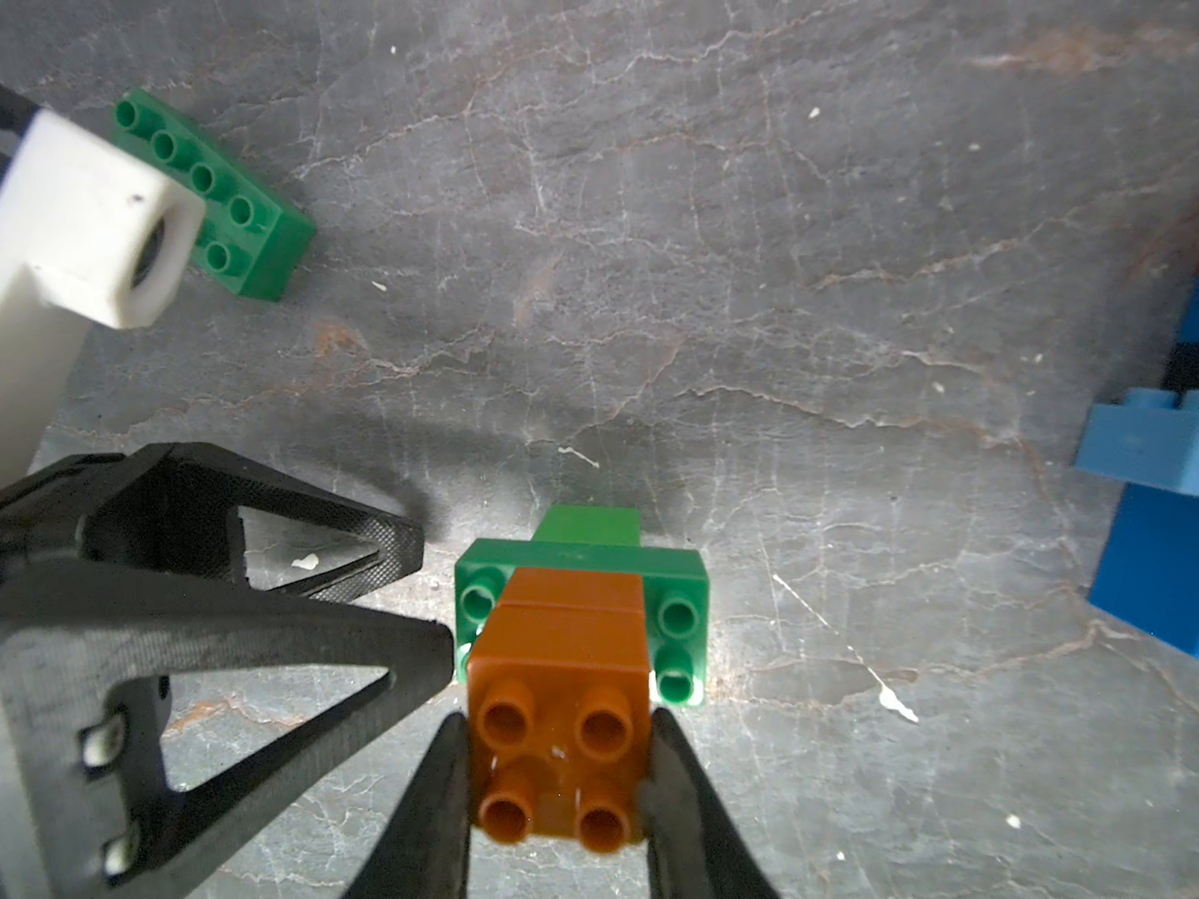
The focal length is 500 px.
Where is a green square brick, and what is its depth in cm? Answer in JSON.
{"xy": [674, 575], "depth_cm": 12.1}
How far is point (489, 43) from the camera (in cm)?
16.4
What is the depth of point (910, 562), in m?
0.167
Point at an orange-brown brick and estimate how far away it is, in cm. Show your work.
Location: (560, 666)
Edge pixels: (469, 710), (649, 710)
Size in pixels = 649 - 469 = 180 px
True size ≈ 3.0 cm
Depth = focal length * true size / size in pixels = 500 * 3.0 / 180 = 8.3 cm
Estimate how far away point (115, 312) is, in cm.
10.0
